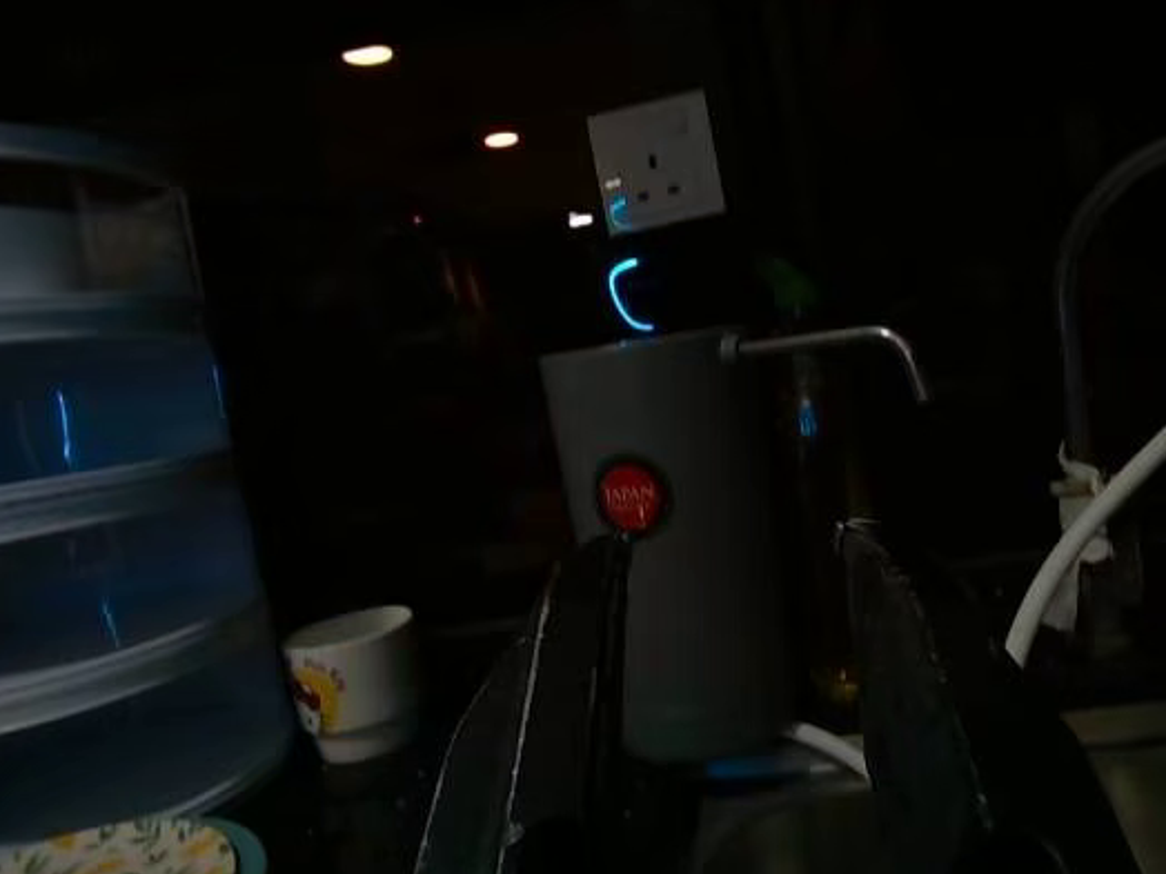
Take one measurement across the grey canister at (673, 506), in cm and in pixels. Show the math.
Real size ≈ 24.7 cm
Edges: (643, 340), (720, 755)
Apparent size = √((720 − 643)² + (755 − 340)²) = 422 px
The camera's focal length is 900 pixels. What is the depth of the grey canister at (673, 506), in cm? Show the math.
Depth = focal length × real size ÷ apparent size = 900 × 24.7 ÷ 422 = 52.7 cm
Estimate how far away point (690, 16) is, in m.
0.63
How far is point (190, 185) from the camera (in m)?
0.60
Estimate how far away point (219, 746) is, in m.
0.56
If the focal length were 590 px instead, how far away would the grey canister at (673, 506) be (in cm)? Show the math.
Depth = focal length × real size ÷ apparent size = 590 × 24.7 ÷ 422 = 34.5 cm
